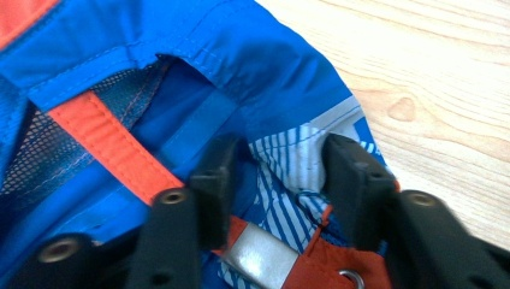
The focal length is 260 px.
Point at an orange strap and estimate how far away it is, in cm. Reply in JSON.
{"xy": [82, 116], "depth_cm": 8.1}
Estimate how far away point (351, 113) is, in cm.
9.5
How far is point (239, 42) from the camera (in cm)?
8.5
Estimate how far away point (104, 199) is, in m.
0.093
